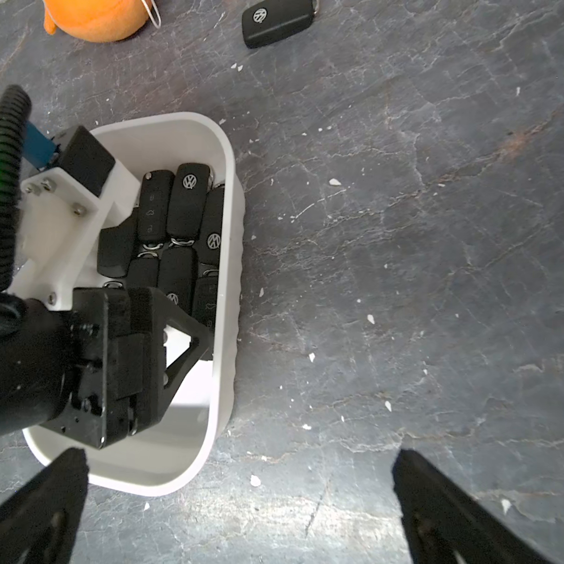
Does the orange plush at (x=94, y=20) fall inside the right half of the frame? -> no
Imagine wiping the image blank with a sideways stroke beginning at the left border. Does the black VW car key at (x=178, y=257) vanish ahead of the centre point? -> yes
Which side of centre, right or left, is the only one the orange plush at (x=94, y=20) is present in? -> left
To hide the black VW car key at (x=178, y=257), which half of the photo should you cover, the right or left? -> left
